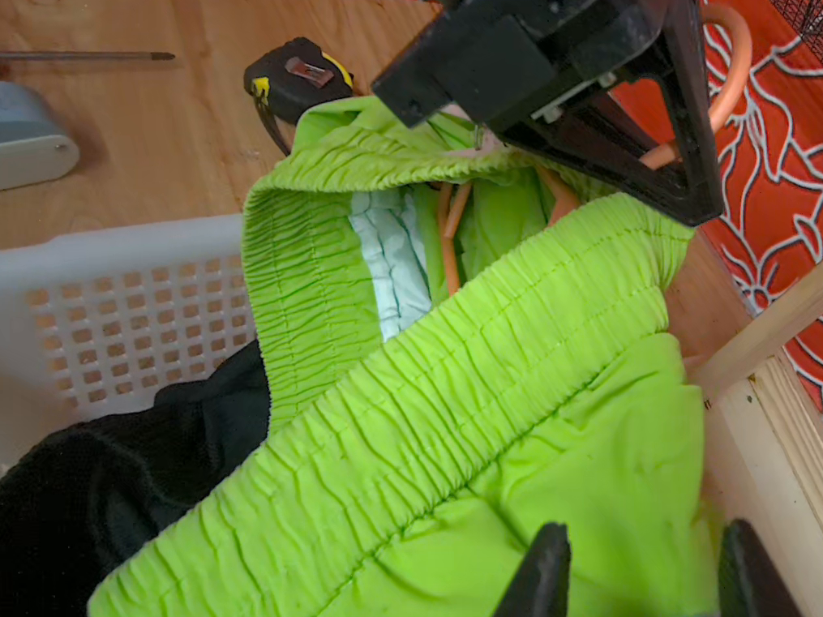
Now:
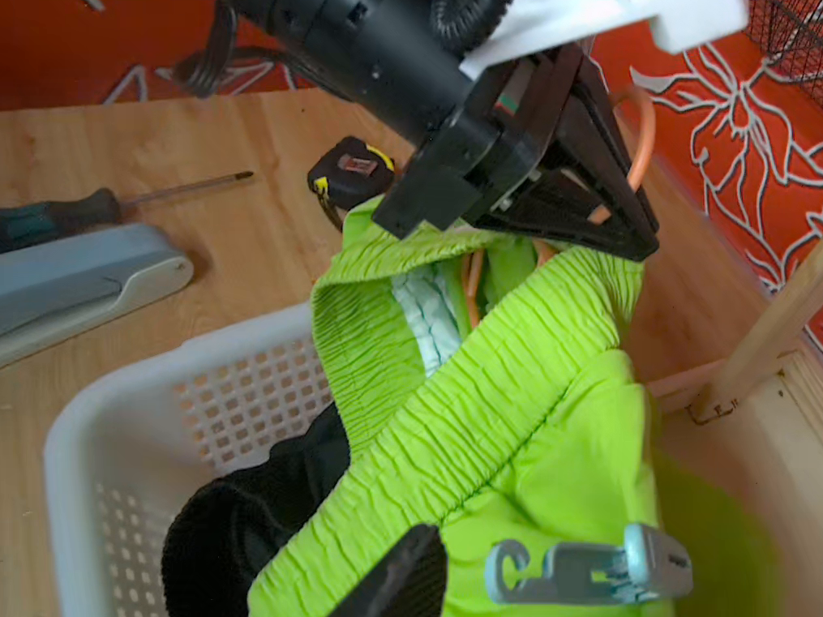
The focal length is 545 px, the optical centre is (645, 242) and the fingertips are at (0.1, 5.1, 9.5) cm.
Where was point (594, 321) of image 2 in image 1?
[641, 292]
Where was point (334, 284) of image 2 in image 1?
[281, 189]
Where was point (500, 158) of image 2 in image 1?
[597, 25]
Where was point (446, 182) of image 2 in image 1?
[506, 47]
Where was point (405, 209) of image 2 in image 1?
[428, 81]
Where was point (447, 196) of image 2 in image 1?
[499, 71]
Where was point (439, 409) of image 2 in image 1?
[414, 375]
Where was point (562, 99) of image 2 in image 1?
out of view
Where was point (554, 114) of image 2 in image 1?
out of view
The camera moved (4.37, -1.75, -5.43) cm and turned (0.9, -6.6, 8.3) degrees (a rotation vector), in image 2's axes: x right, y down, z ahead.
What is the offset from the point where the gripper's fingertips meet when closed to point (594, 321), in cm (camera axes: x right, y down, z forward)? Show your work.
Match in image 1: (641, 292)
Lens distortion: small
Without the rotation = (641, 292) rotated by (-0.9, 6.6, -8.3) degrees = (712, 296)
Shift in x = 712 - 594 = 118 px
Pixels from centre = 712 - 645 = 67 px
Depth = (focal length * move right - pixels from centre * move ahead) / shift = (545 * 4.37 - 67 * (-5.43)) / 118 = (2381.65 - (-363.81)) / 118 = 2745.46 / 118 = 23.3 cm
Right of the camera ~ -2.2 cm
Down from the camera ~ 3.1 cm
From the fingertips = (right, down, depth) - fingertips = (-2.2, 3.1, 23.3) - (0.1, 5.1, 9.5) = (-2.3, -2.0, 13.8) cm
Would closing now pinch that exact spot? no
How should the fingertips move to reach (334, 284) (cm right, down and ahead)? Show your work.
Match in image 1: (281, 189)
Lens distortion: small, but non-square pixels can throw off triangulation
Depth ~ 29.9 cm
Right of the camera = (x - centre x) * depth / focal length = (334 - 645) * 29.9 / 545 = -17.1 cm
Down from the camera = (y - centre y) * depth / focal length = (284 - 242) * 29.9 / 545 = 2.3 cm
From the fingertips = (right, down, depth) - fingertips = (-17.1, 2.3, 29.9) - (0.1, 5.1, 9.5) = (-17.2, -2.8, 20.4) cm
Would closing now pinch that exact spot? no
